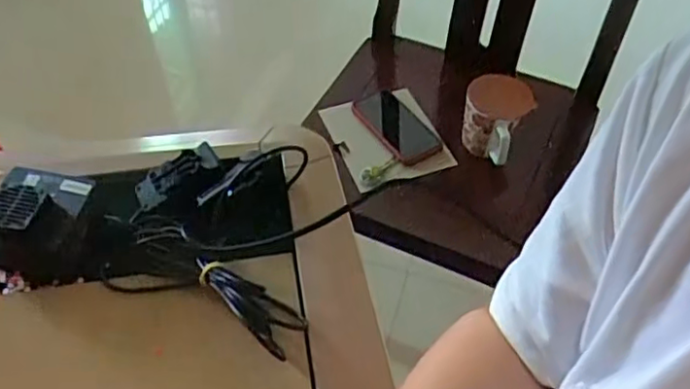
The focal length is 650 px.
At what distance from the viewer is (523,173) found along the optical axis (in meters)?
1.168

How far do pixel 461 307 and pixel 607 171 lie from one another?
1179 mm

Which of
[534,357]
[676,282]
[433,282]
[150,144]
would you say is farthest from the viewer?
[433,282]

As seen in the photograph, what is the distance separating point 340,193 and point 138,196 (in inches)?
7.38

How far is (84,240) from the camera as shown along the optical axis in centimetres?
50.6

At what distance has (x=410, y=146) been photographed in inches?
40.33

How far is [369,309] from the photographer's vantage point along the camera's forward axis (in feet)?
1.646

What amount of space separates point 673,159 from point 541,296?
11.4cm

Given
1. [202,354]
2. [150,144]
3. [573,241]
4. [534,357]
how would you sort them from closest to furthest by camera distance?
[573,241] < [534,357] < [202,354] < [150,144]

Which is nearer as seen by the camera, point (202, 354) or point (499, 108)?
point (202, 354)

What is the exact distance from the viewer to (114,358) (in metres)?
0.483

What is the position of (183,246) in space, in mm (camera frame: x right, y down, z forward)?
(-130, 42, 520)

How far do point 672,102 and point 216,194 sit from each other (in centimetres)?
36.1

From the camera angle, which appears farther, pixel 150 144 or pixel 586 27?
pixel 586 27

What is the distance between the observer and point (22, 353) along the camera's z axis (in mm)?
488

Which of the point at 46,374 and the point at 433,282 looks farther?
the point at 433,282

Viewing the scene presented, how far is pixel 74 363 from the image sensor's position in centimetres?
48.3

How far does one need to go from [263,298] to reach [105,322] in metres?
0.127

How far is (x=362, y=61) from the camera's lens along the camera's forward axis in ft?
3.897

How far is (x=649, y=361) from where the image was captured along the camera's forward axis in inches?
11.32

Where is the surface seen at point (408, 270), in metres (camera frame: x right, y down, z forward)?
(0.133, 0.160, 1.358)

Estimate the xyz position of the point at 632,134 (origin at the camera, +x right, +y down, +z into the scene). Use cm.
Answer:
(13.1, -2.7, 29.5)

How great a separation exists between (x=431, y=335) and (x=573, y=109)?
57.3cm
